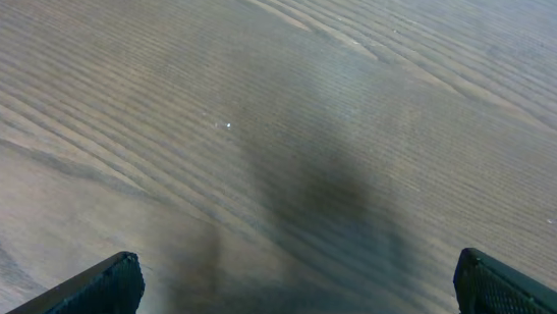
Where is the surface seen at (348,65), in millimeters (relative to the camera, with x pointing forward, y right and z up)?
(262, 56, 73)

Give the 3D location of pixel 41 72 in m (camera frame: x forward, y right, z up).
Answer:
(0.223, -0.158, 0.056)

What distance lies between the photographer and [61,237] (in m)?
0.176

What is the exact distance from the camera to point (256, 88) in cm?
23.9

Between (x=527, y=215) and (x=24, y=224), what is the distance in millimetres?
303

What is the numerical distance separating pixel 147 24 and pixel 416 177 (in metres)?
0.230

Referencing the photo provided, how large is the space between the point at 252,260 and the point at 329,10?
0.226 m

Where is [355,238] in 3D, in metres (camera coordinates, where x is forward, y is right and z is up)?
(0.194, 0.046, -0.048)

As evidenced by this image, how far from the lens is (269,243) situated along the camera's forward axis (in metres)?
0.186

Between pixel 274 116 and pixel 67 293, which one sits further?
pixel 274 116

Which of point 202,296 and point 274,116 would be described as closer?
point 202,296

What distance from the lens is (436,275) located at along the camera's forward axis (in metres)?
0.188

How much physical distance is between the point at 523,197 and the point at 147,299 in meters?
0.246

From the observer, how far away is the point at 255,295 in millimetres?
173

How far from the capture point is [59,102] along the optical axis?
0.702 feet

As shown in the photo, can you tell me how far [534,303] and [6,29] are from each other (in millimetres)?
322

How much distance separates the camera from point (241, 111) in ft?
0.747

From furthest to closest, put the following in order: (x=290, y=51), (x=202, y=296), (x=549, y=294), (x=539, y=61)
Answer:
(x=539, y=61), (x=290, y=51), (x=202, y=296), (x=549, y=294)

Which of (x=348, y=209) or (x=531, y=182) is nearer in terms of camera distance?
(x=348, y=209)

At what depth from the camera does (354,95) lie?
247 millimetres

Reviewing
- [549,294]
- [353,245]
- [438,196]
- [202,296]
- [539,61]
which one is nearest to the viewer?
[549,294]

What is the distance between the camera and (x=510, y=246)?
0.203m

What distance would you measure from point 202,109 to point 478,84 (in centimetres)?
22.7
